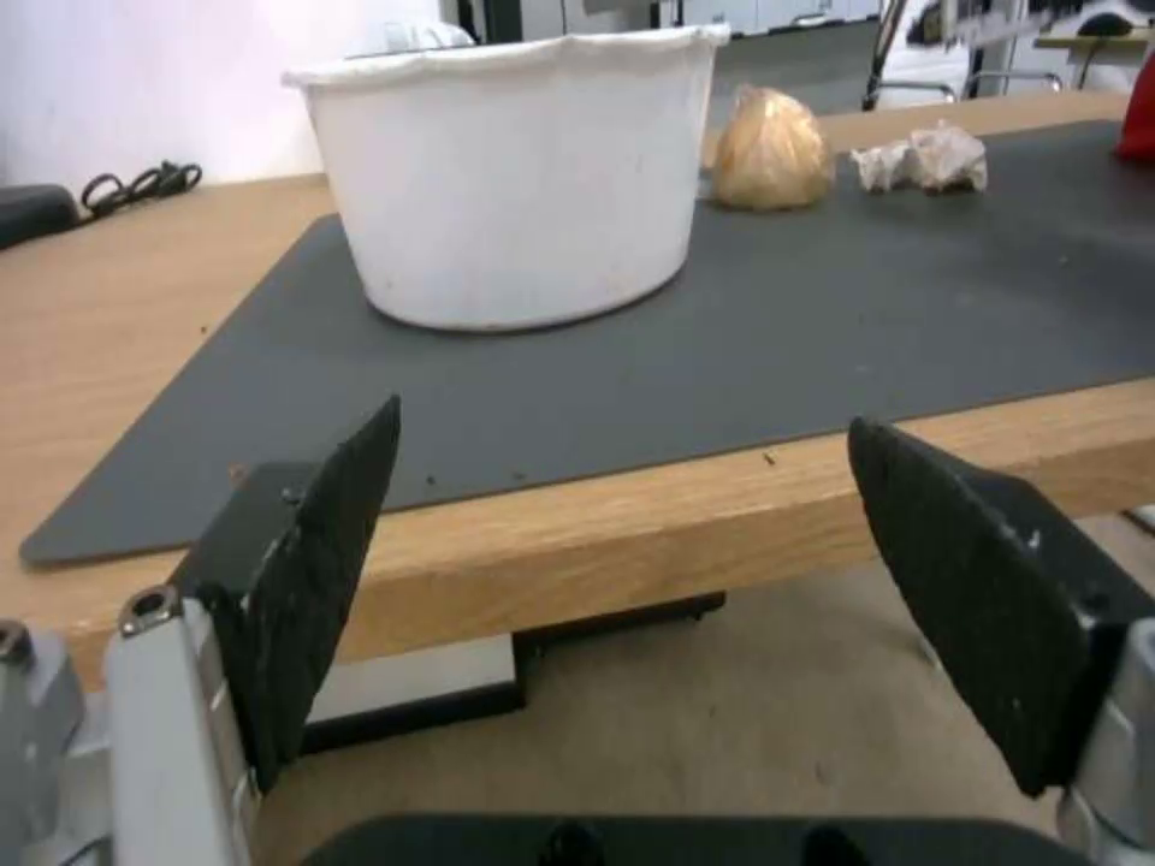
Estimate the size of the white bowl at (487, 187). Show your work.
True size: about 18.1 cm
Edges: (337, 204), (698, 165)
Apparent size = sqrt((698 - 337)^2 + (204 - 165)^2) = 363 px
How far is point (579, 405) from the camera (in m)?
0.231
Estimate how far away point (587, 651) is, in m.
1.205
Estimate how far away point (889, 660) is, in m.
1.138
